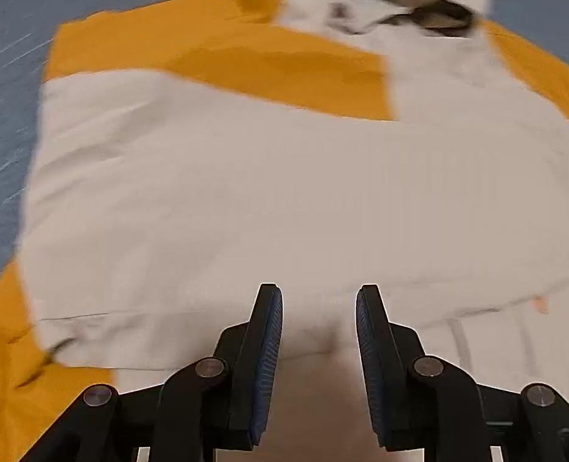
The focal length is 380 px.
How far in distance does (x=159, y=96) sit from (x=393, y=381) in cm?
21.7

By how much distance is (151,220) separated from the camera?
20.7 cm

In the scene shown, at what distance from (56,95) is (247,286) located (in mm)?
186

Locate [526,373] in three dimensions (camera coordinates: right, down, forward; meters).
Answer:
(0.159, 0.101, 0.204)

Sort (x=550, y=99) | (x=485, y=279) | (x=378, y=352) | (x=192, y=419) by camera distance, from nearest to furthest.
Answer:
(x=192, y=419)
(x=378, y=352)
(x=485, y=279)
(x=550, y=99)

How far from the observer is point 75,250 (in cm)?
18.9

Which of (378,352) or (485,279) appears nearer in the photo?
(378,352)

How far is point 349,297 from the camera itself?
21.3 centimetres

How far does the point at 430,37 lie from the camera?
0.31 metres

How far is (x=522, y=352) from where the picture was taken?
0.21 m

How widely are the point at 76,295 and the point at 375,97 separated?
0.803ft

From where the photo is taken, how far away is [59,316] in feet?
0.57

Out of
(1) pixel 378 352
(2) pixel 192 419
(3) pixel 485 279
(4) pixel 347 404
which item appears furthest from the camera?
(3) pixel 485 279

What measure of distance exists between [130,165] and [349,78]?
168 mm

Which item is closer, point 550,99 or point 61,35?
point 61,35

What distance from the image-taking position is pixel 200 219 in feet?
0.70

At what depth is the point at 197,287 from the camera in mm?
200

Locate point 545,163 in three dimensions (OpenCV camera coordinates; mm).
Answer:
(236, -57, 280)

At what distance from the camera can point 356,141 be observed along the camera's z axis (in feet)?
0.83

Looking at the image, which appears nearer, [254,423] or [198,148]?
[254,423]

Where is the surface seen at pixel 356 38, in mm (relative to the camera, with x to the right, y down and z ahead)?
(60, -166, 292)

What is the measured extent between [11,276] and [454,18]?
42.0 cm

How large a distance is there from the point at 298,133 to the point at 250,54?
67 mm
